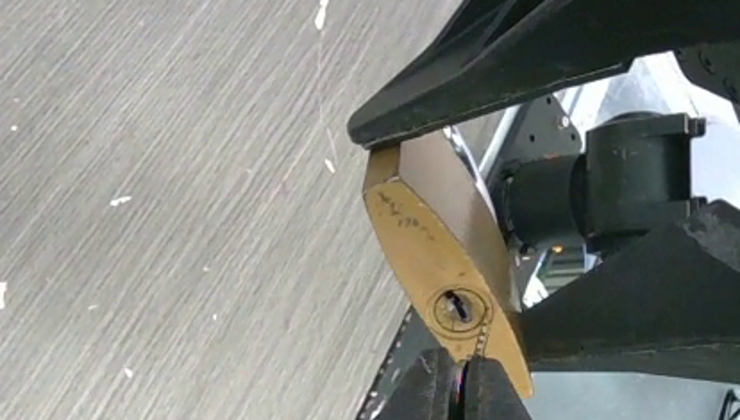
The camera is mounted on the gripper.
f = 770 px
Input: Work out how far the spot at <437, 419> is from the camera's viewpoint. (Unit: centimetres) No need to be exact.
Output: about 10 cm
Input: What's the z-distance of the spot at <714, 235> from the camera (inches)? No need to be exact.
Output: about 8 in
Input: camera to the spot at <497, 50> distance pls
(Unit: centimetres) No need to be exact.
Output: about 15 cm
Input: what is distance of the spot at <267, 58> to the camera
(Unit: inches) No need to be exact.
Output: about 17 in
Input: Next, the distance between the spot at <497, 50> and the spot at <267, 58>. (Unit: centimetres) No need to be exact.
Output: about 30 cm
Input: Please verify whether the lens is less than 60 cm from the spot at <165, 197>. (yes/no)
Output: yes
